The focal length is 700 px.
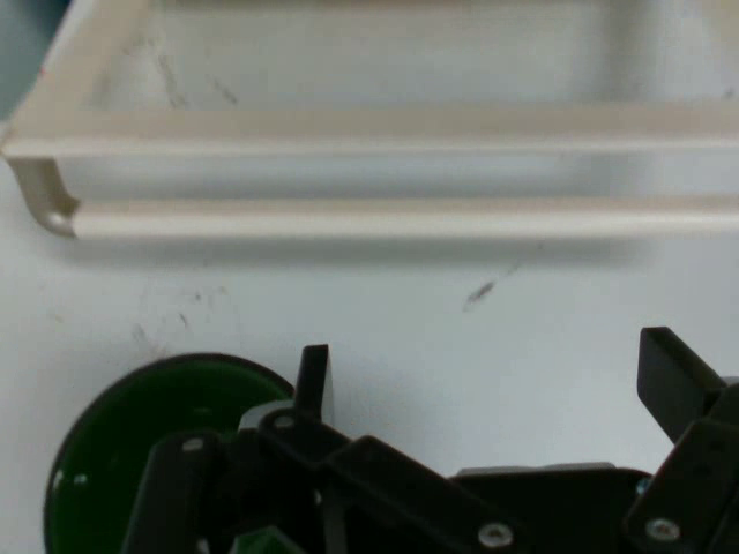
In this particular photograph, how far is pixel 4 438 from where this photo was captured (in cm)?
41.8

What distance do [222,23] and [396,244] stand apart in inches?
9.00

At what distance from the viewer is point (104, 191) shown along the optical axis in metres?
0.465

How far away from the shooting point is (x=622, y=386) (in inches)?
15.70

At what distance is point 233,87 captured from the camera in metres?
0.513

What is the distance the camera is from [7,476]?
1.348 feet

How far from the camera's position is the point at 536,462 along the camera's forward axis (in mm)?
389

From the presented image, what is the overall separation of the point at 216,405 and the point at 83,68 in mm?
208

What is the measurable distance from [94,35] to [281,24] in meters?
0.141

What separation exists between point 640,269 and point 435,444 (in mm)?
161

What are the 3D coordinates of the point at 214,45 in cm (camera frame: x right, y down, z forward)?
(-11.6, -17.1, 52.2)

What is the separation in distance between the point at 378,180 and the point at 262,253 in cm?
8.9

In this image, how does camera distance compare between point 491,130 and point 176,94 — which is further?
point 176,94

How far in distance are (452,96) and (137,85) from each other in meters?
0.226

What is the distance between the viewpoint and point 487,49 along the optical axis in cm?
50.2

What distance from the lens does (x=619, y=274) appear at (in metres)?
0.421

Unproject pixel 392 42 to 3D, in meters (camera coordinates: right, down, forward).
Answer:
(0.016, -0.171, 0.511)

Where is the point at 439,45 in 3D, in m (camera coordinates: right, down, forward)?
(0.050, -0.167, 0.507)

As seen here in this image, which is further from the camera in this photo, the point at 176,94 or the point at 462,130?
the point at 176,94

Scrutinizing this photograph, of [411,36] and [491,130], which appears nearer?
[491,130]

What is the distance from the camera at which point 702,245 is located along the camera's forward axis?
423 mm
